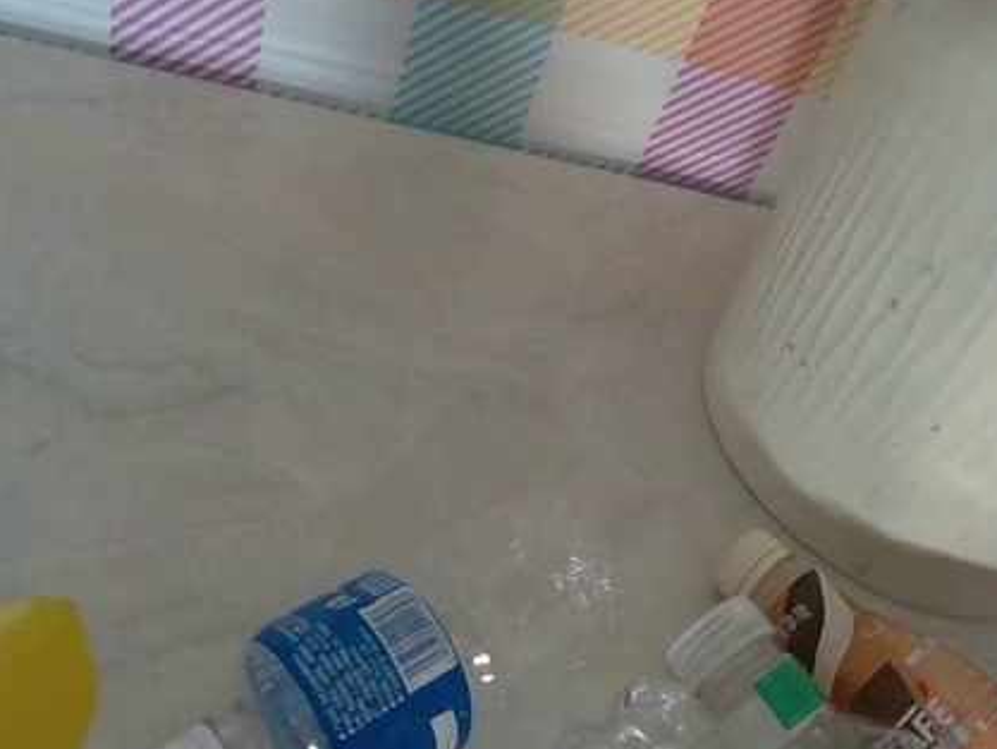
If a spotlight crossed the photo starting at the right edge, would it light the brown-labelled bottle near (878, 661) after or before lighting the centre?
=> before
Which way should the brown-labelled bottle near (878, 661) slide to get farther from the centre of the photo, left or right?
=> right
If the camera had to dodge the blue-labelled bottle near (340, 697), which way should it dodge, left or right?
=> right
